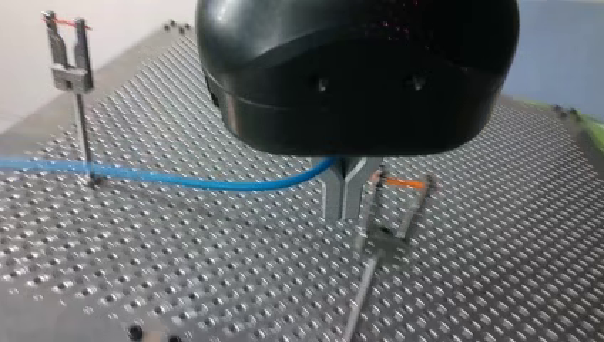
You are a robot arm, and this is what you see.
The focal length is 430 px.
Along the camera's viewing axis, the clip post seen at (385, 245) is twenty-seven centimetres out.
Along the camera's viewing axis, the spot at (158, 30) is eighty-three centimetres out.
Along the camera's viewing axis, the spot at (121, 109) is fifty-eight centimetres out.
